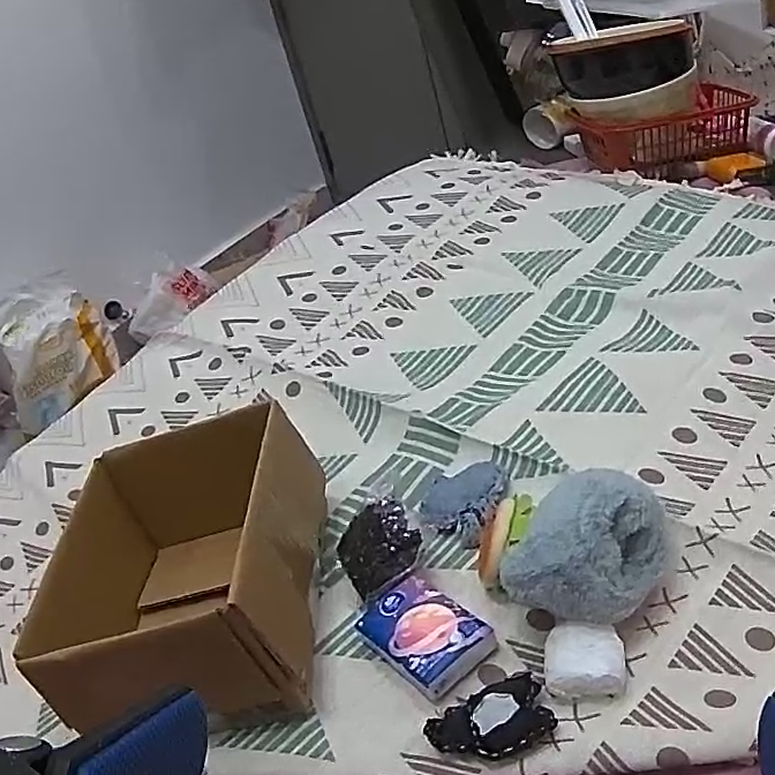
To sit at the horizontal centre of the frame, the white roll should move left.
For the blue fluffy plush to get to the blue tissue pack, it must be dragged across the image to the left.
